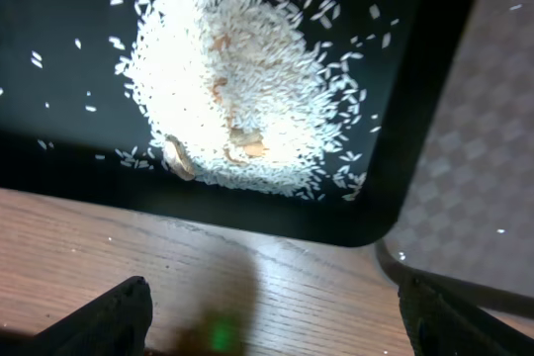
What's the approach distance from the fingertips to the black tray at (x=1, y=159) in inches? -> About 4.0 inches along the axis.
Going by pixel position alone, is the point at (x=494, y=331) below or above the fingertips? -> In the photo, the point at (x=494, y=331) is below the fingertips.
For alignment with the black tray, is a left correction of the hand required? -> yep
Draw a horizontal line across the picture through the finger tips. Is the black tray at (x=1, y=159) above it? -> Yep.
